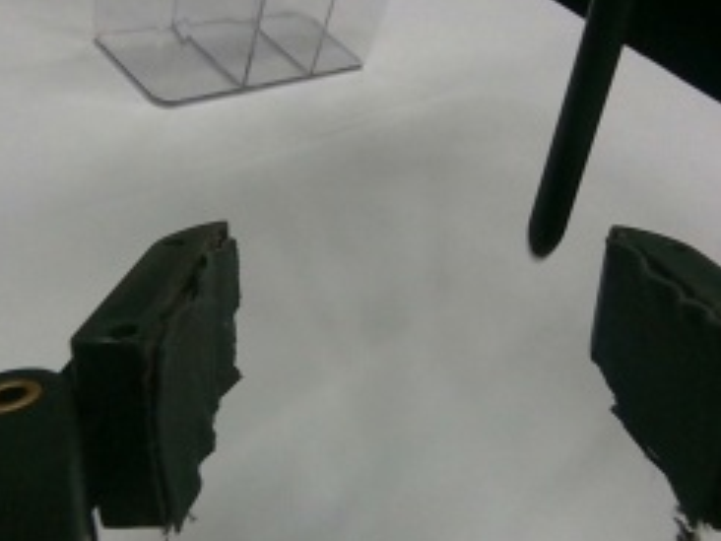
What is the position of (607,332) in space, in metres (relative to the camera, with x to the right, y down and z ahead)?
(0.038, 0.009, 0.098)

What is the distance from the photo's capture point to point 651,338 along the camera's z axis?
0.088 m

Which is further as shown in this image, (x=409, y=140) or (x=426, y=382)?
(x=409, y=140)

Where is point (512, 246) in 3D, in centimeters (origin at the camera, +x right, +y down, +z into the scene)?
(6.4, -1.0, 27.2)

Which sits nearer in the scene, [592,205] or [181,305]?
[181,305]

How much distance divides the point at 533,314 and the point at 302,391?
0.102 meters

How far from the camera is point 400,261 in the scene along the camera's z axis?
0.243 metres

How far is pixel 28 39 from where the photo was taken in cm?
26.9

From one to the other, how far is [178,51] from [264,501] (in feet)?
0.607

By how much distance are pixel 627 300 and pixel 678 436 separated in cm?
2.0

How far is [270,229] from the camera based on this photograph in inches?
9.24

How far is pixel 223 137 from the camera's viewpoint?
26.4 cm

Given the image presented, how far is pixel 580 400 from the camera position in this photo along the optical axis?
0.223m

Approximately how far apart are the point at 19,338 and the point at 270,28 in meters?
0.168

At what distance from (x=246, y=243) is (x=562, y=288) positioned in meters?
0.129

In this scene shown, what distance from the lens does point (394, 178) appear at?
280 mm

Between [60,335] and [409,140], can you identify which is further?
[409,140]

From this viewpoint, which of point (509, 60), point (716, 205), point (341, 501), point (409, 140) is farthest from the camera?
point (509, 60)

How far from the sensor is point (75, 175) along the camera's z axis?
8.77 inches

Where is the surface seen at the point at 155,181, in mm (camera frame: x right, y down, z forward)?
(-75, -32, 233)

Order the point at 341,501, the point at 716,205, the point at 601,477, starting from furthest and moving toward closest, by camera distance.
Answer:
the point at 716,205, the point at 601,477, the point at 341,501

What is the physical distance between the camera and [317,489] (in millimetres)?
172

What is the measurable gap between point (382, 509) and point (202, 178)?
13.7 centimetres
